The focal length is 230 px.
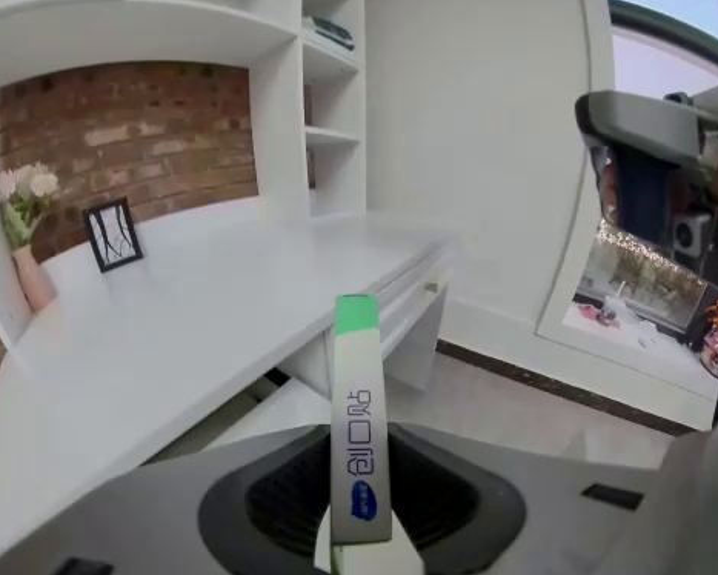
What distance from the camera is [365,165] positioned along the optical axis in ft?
2.635

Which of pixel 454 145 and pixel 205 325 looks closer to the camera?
pixel 205 325

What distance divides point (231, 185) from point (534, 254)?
113.6 centimetres

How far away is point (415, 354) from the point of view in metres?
0.874

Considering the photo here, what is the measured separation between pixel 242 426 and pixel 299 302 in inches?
6.15

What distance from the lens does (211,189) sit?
66.7 cm

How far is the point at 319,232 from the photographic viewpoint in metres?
0.503

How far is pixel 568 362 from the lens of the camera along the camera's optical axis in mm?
773

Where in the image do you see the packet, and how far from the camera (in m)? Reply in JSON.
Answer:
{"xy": [355, 437], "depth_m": 0.090}

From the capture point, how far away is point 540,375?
0.840 meters

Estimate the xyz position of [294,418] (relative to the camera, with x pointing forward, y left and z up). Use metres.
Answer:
(0.231, 0.073, -0.147)

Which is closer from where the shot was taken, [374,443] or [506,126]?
[374,443]

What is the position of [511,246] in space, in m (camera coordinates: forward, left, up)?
(0.814, -0.593, 0.167)

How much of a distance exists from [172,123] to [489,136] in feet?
3.428

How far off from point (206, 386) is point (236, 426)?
129 mm

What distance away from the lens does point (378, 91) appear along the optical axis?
0.856 m

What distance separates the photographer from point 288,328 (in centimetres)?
18.8

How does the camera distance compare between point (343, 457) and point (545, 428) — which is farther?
point (545, 428)
